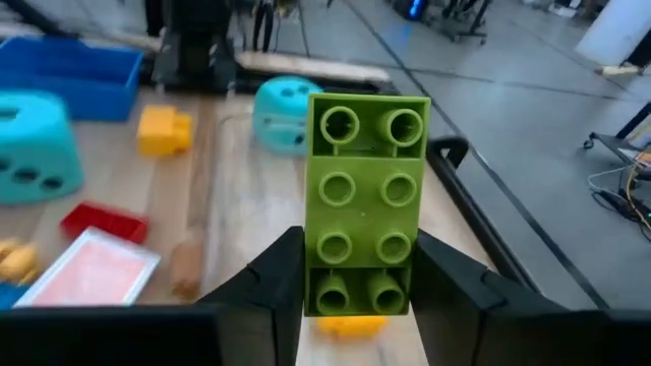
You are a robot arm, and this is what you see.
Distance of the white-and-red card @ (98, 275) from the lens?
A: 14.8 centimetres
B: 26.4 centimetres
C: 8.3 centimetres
B
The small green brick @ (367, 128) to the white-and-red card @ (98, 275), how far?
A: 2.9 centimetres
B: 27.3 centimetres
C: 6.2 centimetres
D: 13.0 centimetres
B
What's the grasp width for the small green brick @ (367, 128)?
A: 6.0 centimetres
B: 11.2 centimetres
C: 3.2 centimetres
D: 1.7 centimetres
C
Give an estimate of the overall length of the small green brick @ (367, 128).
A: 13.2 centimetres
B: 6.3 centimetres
B
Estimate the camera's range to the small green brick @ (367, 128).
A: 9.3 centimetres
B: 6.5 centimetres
A
